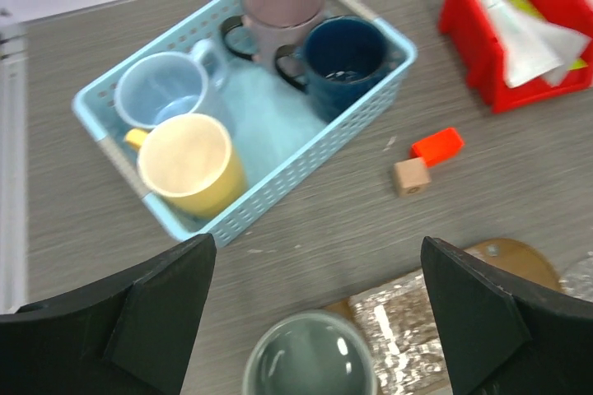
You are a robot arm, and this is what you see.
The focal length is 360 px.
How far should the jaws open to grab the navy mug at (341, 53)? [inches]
about 4.2 in
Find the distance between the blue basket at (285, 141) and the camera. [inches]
about 16.5 in
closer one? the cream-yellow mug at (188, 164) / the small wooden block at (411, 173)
the cream-yellow mug
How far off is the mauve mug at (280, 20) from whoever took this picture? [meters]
about 0.372 m
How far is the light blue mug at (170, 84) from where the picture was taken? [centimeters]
about 38.6 cm
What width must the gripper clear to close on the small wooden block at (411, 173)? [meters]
about 0.036 m
